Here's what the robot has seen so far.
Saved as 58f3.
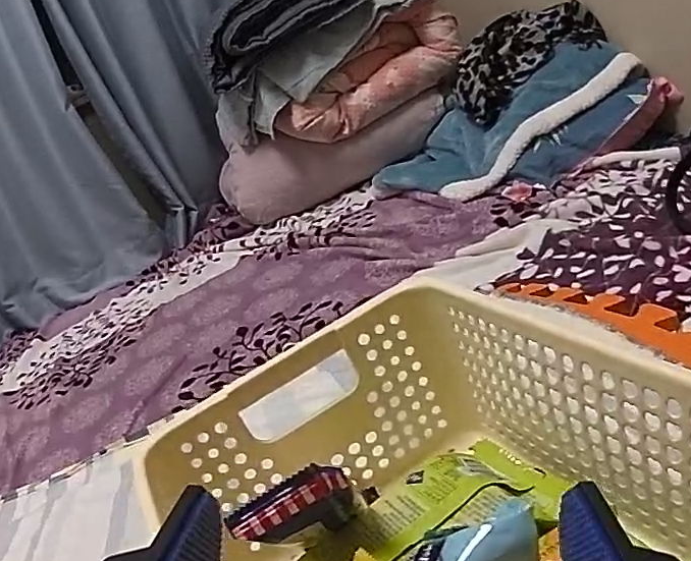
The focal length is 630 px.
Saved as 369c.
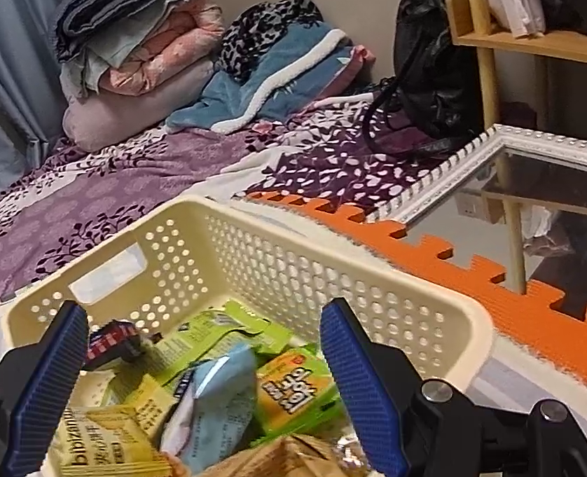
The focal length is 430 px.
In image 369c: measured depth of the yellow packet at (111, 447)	7 inches.
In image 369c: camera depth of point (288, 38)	46 inches.
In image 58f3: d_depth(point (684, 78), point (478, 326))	27 inches.
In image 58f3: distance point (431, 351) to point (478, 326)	2 inches.
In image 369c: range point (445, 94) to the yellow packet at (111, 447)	29 inches.
